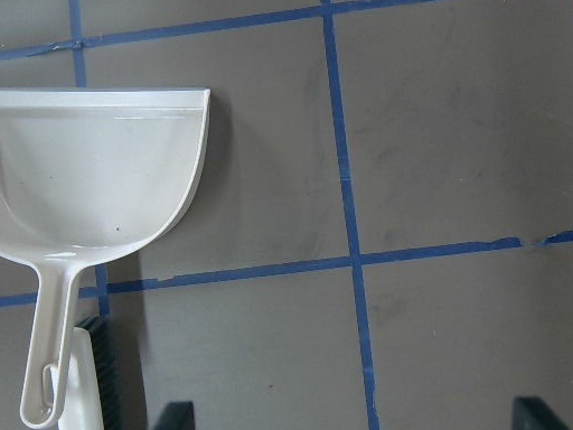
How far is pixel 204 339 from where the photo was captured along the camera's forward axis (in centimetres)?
49.7

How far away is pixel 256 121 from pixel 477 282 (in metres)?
0.26

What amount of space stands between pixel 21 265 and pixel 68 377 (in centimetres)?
13.3

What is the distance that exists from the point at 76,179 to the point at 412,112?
32.5 cm

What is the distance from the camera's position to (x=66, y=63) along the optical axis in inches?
20.09

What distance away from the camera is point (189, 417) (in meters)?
0.14

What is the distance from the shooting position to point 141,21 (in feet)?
1.65

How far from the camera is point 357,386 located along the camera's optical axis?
1.581 feet

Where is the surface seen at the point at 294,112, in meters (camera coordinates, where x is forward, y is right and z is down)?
(0.489, 0.008, -0.097)

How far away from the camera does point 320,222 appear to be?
486 millimetres

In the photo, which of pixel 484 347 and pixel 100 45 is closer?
pixel 484 347

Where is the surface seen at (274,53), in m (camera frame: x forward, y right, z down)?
(0.491, -0.011, -0.153)

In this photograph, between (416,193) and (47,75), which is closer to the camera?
(416,193)

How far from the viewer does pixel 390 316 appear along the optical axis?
0.48m

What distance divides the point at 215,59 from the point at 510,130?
11.21 inches

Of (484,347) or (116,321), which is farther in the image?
(116,321)

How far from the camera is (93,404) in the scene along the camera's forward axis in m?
0.46

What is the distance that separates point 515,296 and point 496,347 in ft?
0.17

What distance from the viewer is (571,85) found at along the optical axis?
464 mm

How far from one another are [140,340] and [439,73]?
380 mm

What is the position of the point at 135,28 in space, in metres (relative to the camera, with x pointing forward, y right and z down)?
(0.504, -0.143, -0.178)
